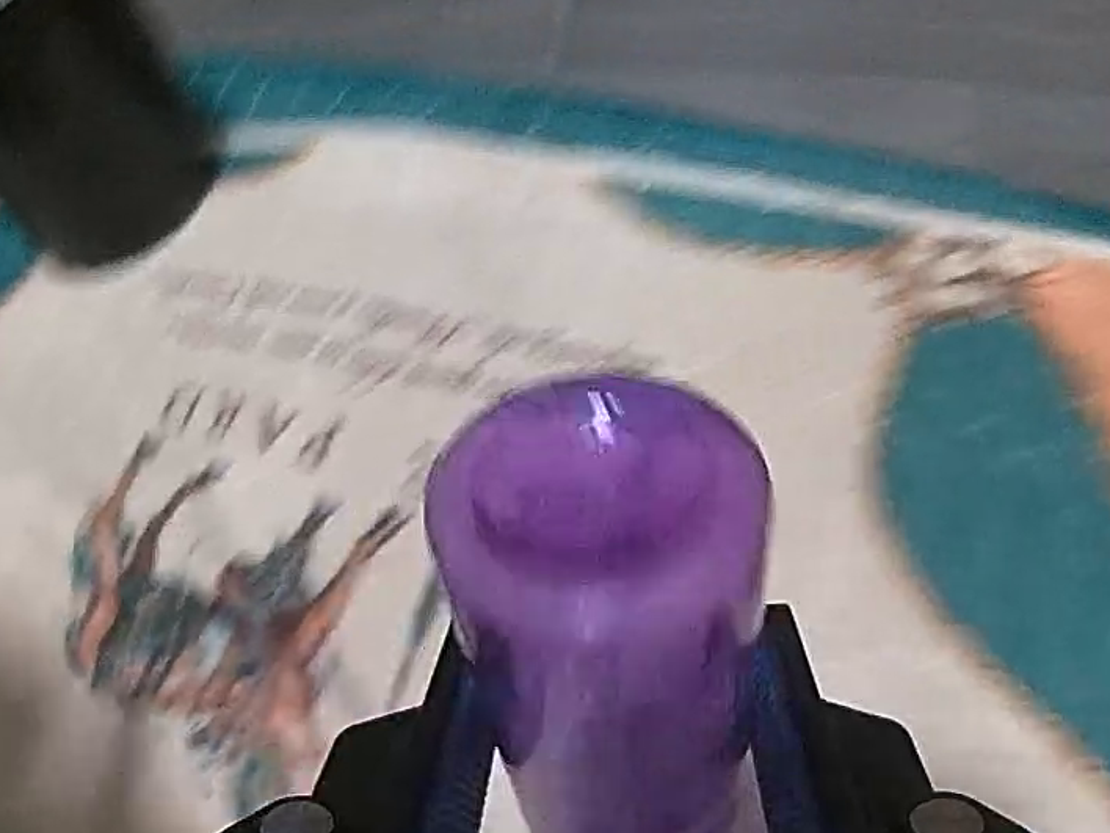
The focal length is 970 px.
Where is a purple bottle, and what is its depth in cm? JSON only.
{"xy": [594, 520], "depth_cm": 9.9}
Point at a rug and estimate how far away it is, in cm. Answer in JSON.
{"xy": [1109, 512], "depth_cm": 22.1}
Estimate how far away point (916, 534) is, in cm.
22.7
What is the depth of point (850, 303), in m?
0.261
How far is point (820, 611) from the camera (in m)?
0.220
